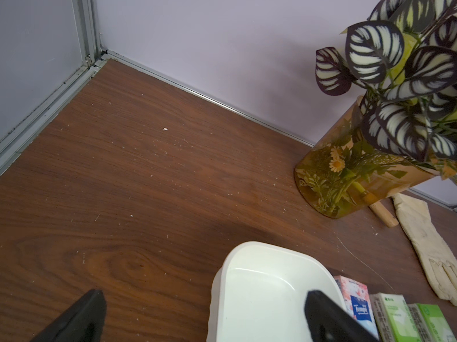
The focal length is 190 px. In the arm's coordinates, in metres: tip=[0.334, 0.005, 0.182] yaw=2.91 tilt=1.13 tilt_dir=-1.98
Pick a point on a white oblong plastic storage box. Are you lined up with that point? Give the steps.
White oblong plastic storage box: pixel (265, 278)
Spot straight below the gripper: (158, 318)
Offset right in the image ~ 0.143 m
Offset up in the image ~ 0.048 m
Image right, in the arm's axes = (cos(yaw), sin(yaw)) = (cos(2.91), sin(2.91)) = (-0.973, 0.230)
Image up, in the arm's axes = (-sin(yaw), cos(yaw)) = (-0.230, -0.973)
Move = offset right * image right + offset up * image up = 0.143 * (-0.973, 0.230) + 0.048 * (-0.230, -0.973) = (-0.150, -0.014) m
Goal = tip + move = (0.334, 0.005) + (-0.150, -0.014) = (0.184, -0.009) m
Length of the move = sqrt((-0.150)**2 + (-0.014)**2) = 0.151 m
Lined up (within 0.02 m)? 0.151 >= 0.02, so no
